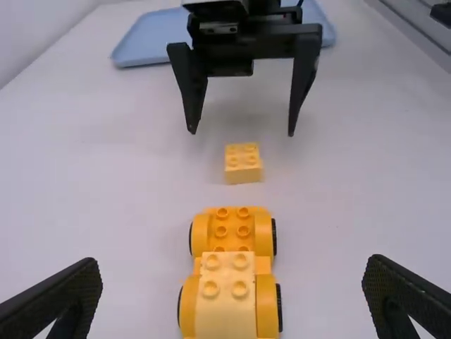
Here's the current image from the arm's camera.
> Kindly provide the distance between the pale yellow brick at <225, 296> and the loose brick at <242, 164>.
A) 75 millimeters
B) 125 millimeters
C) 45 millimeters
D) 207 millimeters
B
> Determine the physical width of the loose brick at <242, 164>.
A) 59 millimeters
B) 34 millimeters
B
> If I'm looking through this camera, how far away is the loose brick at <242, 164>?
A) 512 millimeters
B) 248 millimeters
B
